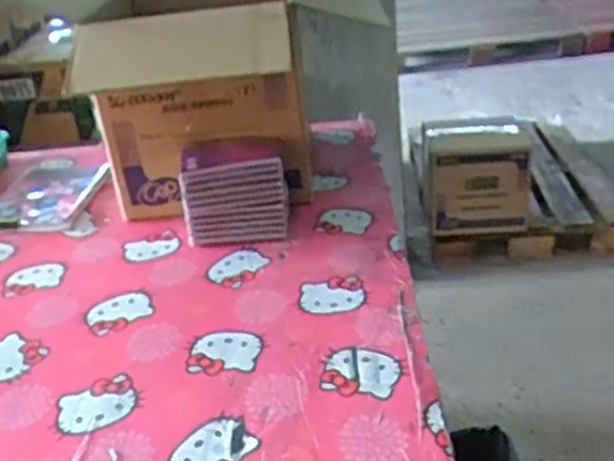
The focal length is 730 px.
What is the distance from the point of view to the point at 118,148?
102.4 centimetres

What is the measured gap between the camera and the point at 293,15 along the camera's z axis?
3.070ft

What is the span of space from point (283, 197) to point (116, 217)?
28.7 centimetres

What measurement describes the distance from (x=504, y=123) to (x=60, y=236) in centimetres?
173.5

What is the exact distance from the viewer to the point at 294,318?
838mm

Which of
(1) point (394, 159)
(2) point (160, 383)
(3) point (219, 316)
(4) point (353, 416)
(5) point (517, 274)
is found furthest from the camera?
(1) point (394, 159)

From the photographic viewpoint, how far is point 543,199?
2.511 m

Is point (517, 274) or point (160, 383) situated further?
point (517, 274)

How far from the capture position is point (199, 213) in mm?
966

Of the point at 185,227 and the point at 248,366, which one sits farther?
the point at 185,227

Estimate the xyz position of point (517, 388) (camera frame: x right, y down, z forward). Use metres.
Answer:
(0.546, 0.411, 1.898)

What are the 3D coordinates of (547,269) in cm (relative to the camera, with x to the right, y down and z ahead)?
(79.2, 12.9, 240.8)

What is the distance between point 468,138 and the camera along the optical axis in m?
2.397

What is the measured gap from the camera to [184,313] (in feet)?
2.811

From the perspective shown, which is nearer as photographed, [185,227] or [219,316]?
[219,316]

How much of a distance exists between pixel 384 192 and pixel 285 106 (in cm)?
19.9

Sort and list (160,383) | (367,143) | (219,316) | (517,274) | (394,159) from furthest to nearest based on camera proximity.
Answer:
(394,159)
(517,274)
(367,143)
(219,316)
(160,383)

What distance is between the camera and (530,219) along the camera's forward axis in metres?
2.366

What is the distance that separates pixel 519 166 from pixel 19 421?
1.812m

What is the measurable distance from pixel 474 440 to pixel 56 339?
2.647 feet

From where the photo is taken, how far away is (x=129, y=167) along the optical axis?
1043 mm

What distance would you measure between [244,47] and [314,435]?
0.524 metres

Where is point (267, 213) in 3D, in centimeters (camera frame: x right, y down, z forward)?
(-5.3, -2.2, 97.8)
